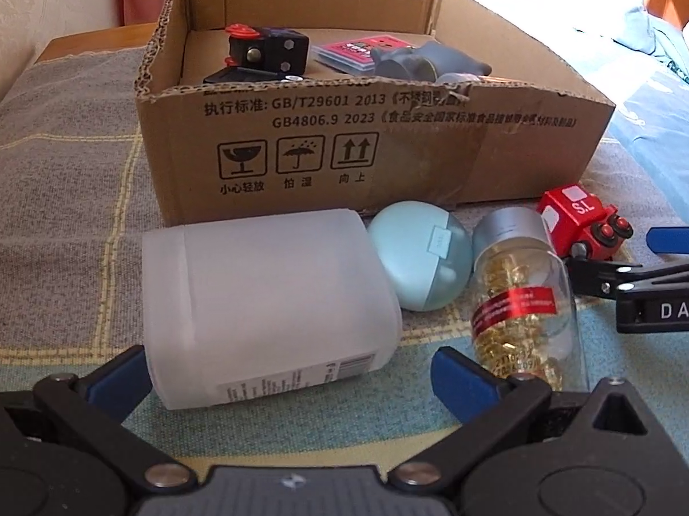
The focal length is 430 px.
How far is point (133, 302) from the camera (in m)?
0.18
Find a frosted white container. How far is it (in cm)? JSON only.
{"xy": [267, 304], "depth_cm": 13.2}
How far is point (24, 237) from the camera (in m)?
0.19
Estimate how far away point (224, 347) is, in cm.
12.4
